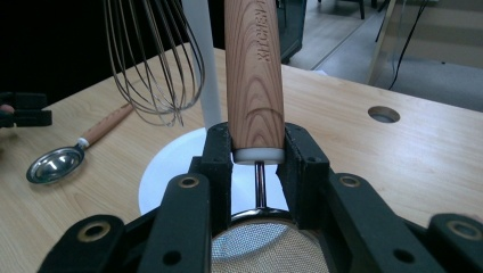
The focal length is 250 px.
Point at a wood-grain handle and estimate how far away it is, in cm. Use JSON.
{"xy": [254, 67], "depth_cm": 9.8}
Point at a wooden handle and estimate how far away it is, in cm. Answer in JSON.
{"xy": [111, 121], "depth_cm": 41.5}
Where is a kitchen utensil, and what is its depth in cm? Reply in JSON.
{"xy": [57, 163], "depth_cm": 34.9}
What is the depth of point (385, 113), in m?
0.418
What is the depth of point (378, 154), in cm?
34.8
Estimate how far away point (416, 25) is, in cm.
123.3
